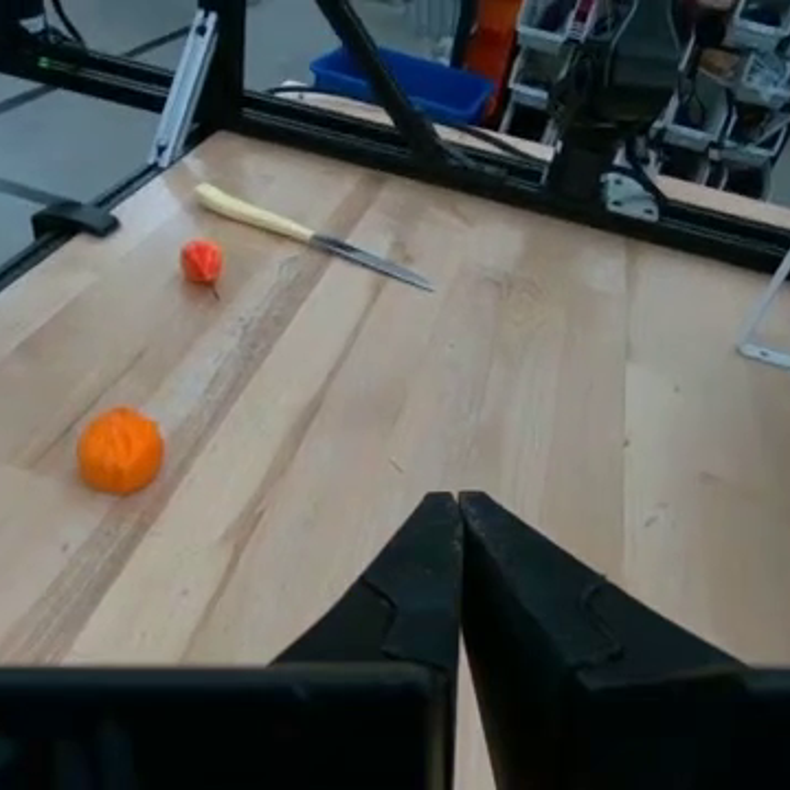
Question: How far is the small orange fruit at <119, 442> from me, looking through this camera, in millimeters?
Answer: 350 mm

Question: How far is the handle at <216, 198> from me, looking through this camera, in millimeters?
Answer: 583 mm

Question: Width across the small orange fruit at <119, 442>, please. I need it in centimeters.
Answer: 4 cm

